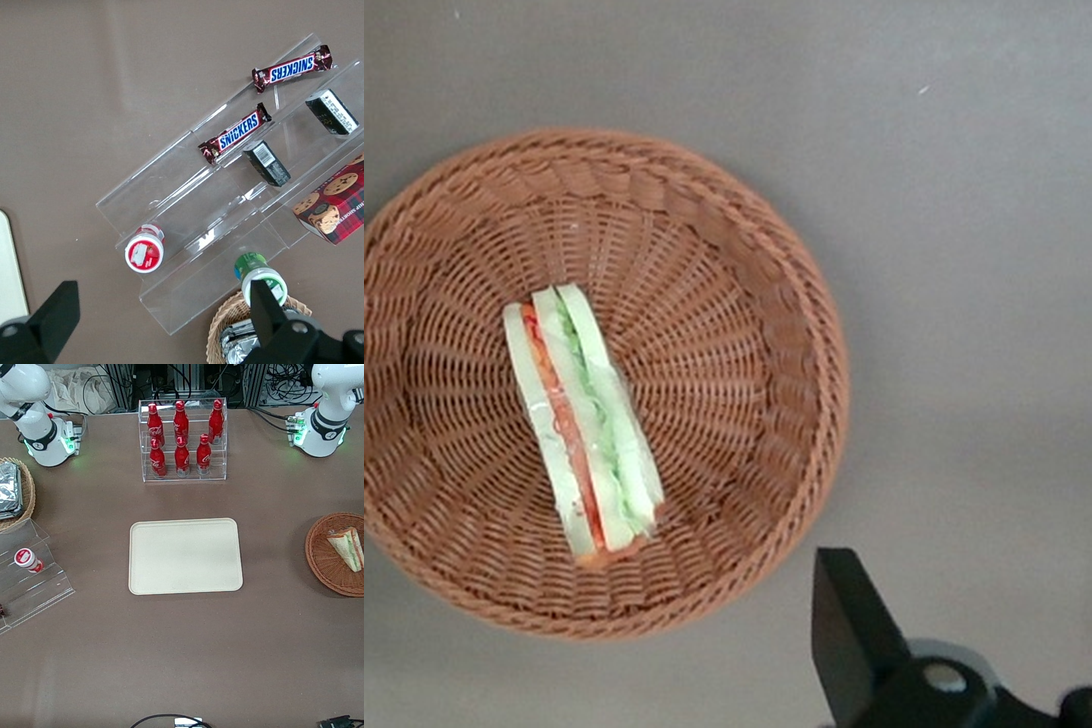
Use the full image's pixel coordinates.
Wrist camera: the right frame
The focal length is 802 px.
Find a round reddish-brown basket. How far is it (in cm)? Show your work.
Pixel: (731, 240)
Edge pixels: (582, 131), (582, 638)
Size in pixels = 638 - 131 = 507 px
Physical size: about 28.9 cm
Distance from the camera = focal length * physical size / size in pixels = 802 * 28.9 / 507 = 45.7 cm
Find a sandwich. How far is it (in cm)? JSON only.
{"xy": [579, 425], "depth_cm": 40.3}
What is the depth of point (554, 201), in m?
0.459
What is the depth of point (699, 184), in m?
0.413
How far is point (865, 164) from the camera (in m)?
0.460
